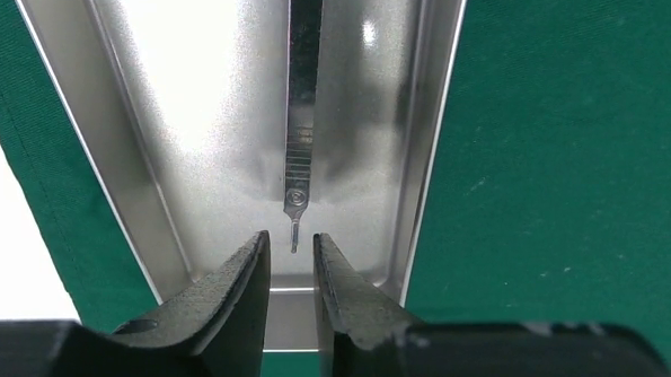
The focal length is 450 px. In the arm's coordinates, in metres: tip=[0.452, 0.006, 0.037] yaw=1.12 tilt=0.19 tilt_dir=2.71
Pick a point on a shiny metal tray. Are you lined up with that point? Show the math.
Shiny metal tray: pixel (156, 14)
Going straight down, the gripper lands at: (293, 224)
Error right in the picture: about -0.035 m
Error up in the picture: about 0.070 m
Picture right, in the arm's axes = (cos(yaw), sin(yaw)) = (cos(1.12), sin(1.12)) = (0.436, 0.900)
Picture up, in the arm's axes = (-sin(yaw), cos(yaw)) = (-0.900, 0.436)
Move = error right * picture right + error up * picture up = -0.035 * (0.436, 0.900) + 0.070 * (-0.900, 0.436) = (-0.078, -0.001) m
Goal = tip + move = (0.452, 0.006) + (-0.078, -0.001) = (0.374, 0.005) m
Length of the move = sqrt((-0.078)^2 + (-0.001)^2) = 0.078 m
Lined up (within 0.02 m)? 0.078 >= 0.02, so no
